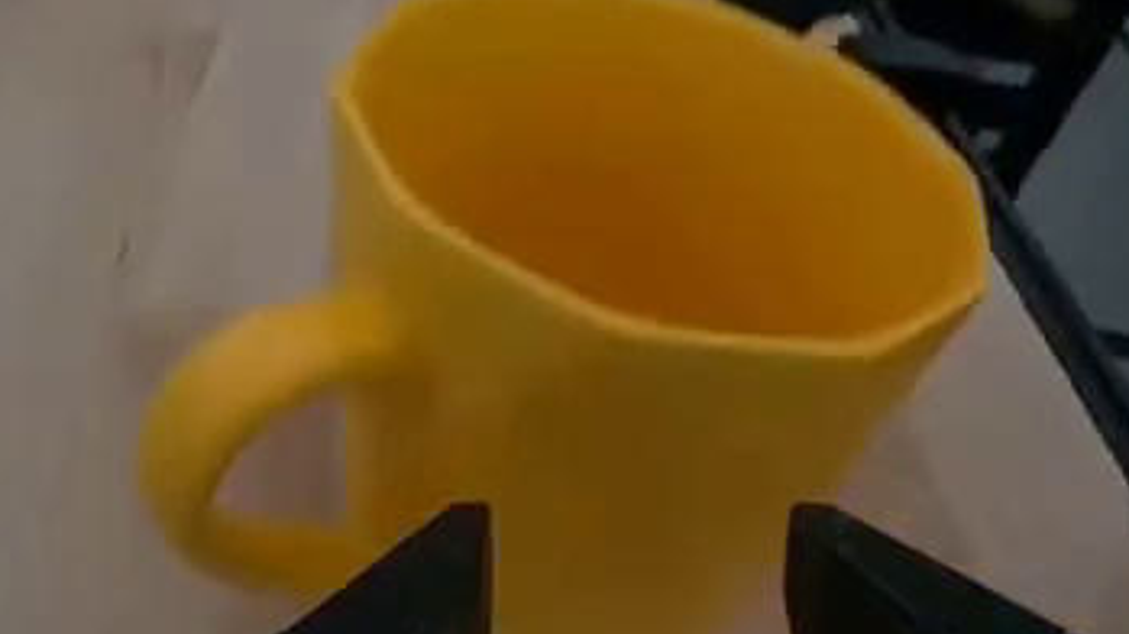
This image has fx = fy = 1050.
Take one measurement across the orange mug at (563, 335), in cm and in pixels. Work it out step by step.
Real span ≈ 7.6 cm
Edge pixels: (336, 205), (830, 488)
Apparent span = √((830 - 336)² + (488 - 205)²) = 569 px
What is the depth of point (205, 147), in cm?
27.7
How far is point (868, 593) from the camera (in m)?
0.085
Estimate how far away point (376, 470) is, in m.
0.149
